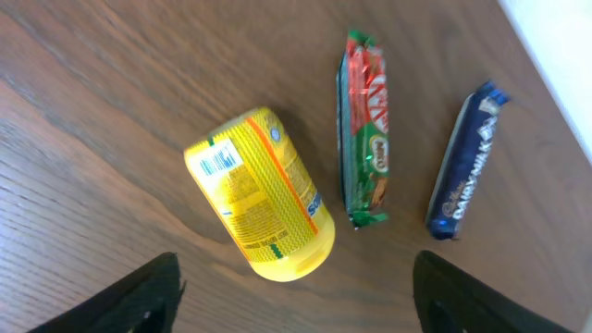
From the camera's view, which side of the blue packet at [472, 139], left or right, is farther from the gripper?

Right.

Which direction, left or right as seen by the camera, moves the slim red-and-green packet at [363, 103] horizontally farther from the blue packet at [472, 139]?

Left.

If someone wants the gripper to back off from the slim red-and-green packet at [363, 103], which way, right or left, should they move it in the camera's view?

Left.

